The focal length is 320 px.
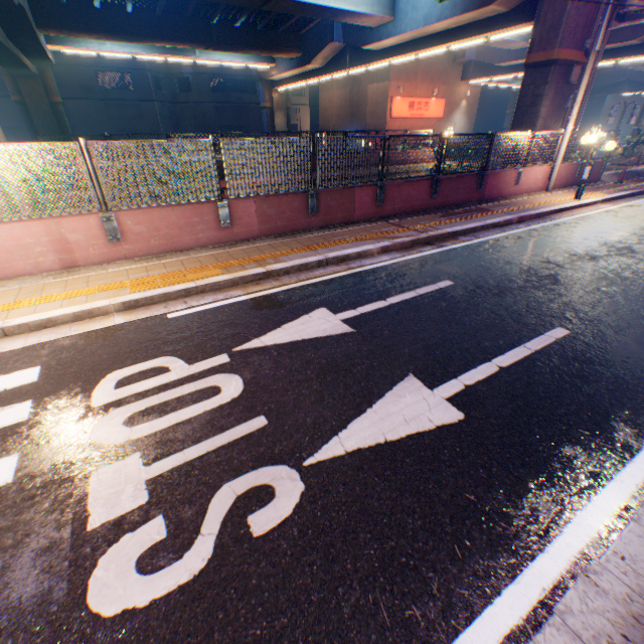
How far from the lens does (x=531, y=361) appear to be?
417cm

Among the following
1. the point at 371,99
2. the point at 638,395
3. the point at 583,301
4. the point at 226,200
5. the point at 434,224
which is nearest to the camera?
the point at 638,395

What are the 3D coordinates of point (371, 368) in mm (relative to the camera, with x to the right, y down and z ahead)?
(632, 594, 4086)

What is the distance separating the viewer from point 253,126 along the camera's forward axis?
46.2 metres

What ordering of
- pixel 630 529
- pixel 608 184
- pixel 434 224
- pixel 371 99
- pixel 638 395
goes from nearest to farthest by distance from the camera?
pixel 630 529
pixel 638 395
pixel 434 224
pixel 608 184
pixel 371 99

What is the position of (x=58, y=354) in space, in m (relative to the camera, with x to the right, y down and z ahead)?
(-3.61, 0.45, 4.42)

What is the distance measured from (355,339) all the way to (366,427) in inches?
63.1

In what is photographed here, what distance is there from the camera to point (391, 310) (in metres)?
5.41

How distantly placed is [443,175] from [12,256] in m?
11.1

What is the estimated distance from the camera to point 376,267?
23.4ft

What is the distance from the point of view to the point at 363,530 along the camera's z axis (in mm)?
2432

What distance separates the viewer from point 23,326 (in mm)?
4789

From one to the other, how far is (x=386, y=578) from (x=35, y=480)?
3029 mm

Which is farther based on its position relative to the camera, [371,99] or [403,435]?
[371,99]

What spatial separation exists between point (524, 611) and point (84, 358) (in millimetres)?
5209

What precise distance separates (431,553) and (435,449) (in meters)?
0.92

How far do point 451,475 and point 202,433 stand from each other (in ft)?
7.80

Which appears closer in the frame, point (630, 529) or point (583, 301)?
point (630, 529)

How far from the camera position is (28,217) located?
5.75 metres

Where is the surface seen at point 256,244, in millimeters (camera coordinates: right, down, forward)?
(-1628, -1926, 7953)

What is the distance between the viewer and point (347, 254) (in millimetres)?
7309

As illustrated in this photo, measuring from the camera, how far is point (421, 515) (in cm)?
252

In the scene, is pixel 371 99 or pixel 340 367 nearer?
pixel 340 367
